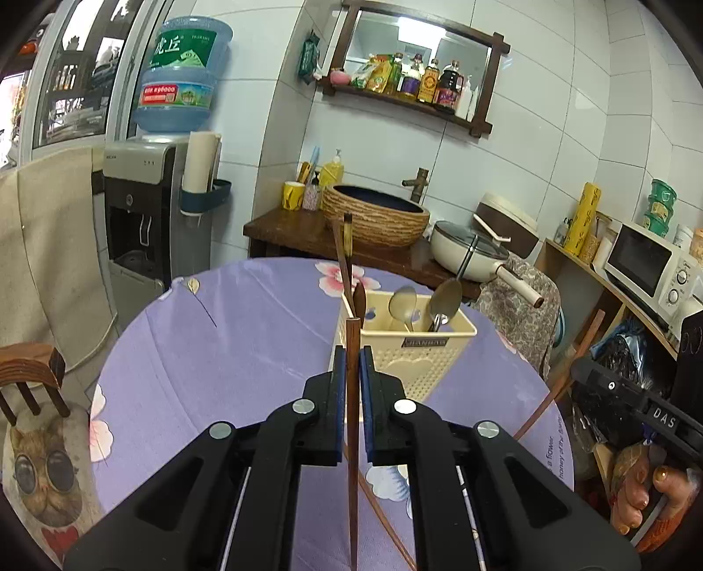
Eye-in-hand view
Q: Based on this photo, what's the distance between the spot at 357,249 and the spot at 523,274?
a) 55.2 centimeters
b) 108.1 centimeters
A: a) 55.2 centimeters
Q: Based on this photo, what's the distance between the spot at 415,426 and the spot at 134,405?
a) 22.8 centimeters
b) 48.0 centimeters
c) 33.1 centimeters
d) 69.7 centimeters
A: c) 33.1 centimeters
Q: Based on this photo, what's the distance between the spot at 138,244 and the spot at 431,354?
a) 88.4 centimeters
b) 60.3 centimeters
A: a) 88.4 centimeters
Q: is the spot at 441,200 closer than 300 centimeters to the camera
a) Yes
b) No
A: a) Yes
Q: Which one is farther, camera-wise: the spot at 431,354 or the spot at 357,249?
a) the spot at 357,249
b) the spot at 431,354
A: a) the spot at 357,249
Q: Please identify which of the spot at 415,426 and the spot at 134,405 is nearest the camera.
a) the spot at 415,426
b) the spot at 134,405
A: a) the spot at 415,426
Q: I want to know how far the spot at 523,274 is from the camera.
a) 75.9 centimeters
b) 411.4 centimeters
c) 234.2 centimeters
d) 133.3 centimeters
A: a) 75.9 centimeters
